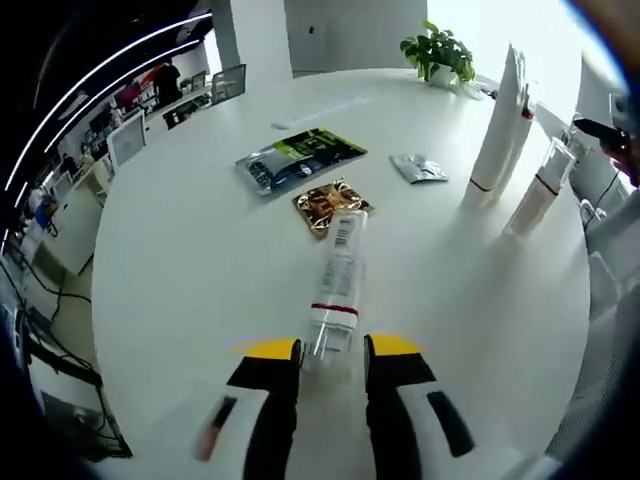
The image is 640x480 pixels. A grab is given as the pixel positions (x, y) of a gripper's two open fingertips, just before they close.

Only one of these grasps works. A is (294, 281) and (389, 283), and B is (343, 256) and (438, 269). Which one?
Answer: A

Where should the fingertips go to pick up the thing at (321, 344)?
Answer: [[308, 277], [377, 286]]

